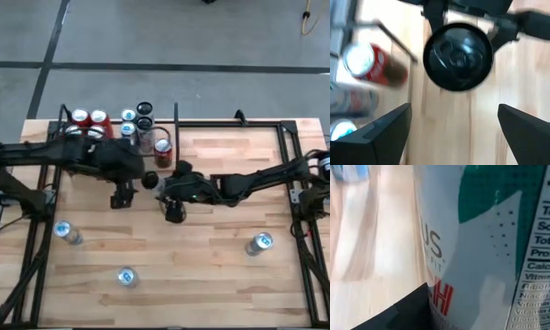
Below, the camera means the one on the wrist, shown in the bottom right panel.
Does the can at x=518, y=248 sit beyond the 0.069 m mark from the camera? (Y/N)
N

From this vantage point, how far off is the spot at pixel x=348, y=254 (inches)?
11.1 in

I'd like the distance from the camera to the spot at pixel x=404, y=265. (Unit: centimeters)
27.6 cm

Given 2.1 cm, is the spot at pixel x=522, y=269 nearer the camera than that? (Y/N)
N

